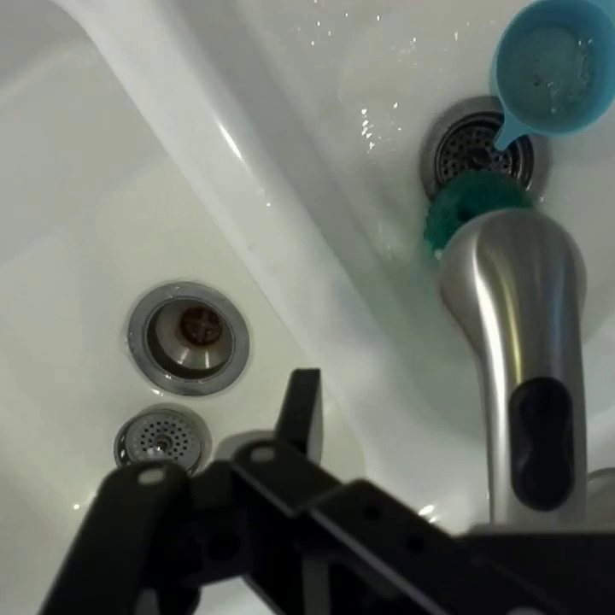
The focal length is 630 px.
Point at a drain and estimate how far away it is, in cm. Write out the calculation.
Pixel: (458, 146)
Edge pixels: (422, 149), (547, 143)
Apparent span = sqrt((547 - 422)^2 + (149 - 143)^2) = 125 px
Real span: about 11.0 cm
Depth = focal length * real span / apparent span = 630 * 11.0 / 125 = 55.4 cm
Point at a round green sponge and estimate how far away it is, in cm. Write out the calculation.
Pixel: (484, 190)
Edge pixels: (425, 228), (513, 181)
Apparent span = sqrt((513 - 425)^2 + (228 - 181)^2) = 100 px
Real span: about 8.4 cm
Depth = focal length * real span / apparent span = 630 * 8.4 / 100 = 52.9 cm
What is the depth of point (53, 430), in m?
0.61
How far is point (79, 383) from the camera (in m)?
0.60
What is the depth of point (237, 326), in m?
0.59
